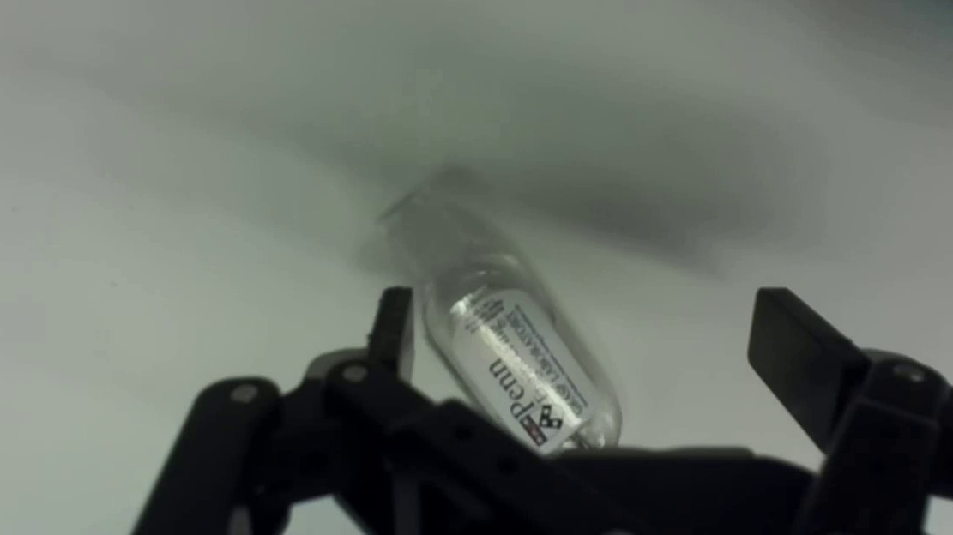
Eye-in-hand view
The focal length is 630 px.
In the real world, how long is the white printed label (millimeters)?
44

